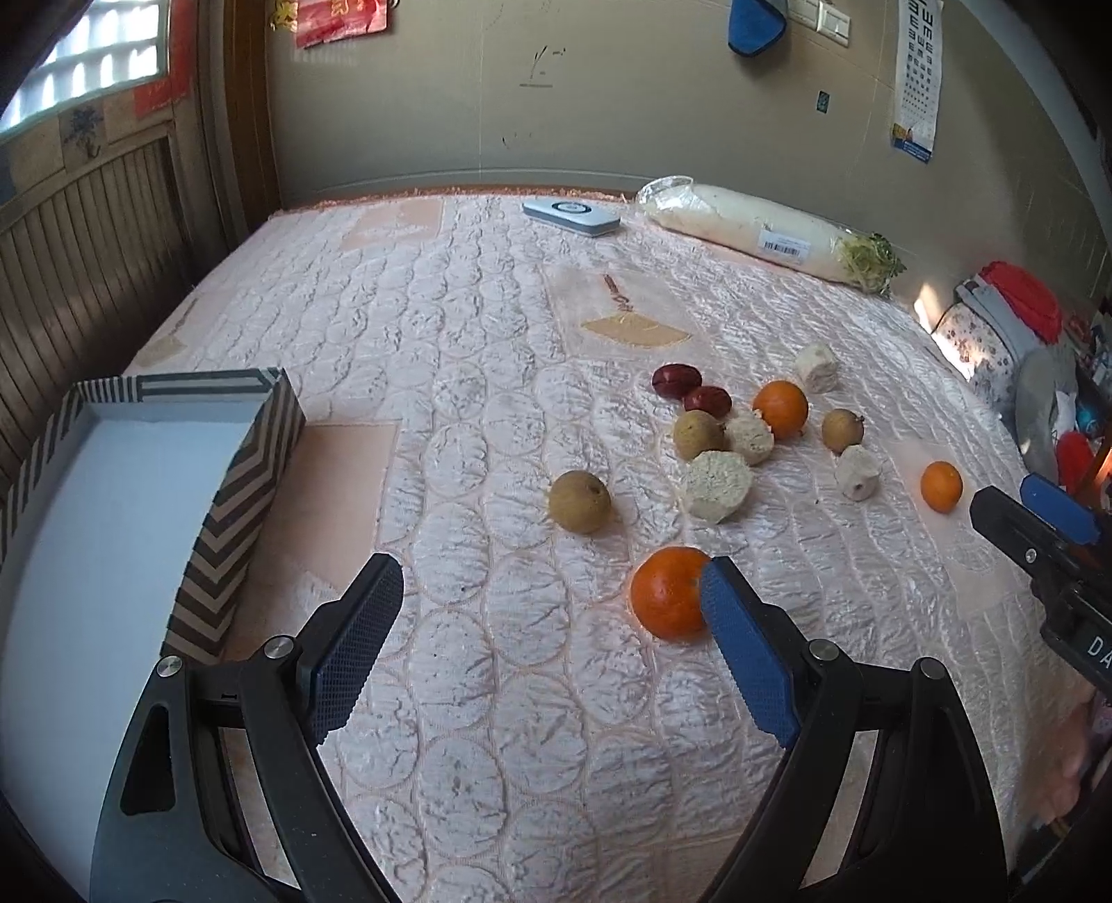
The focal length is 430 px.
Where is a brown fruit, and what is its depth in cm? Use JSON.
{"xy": [579, 502], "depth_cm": 15.9}
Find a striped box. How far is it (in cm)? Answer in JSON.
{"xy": [258, 473], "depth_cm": 15.2}
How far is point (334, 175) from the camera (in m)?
0.564
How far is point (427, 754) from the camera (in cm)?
11.0
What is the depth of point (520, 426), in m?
0.208
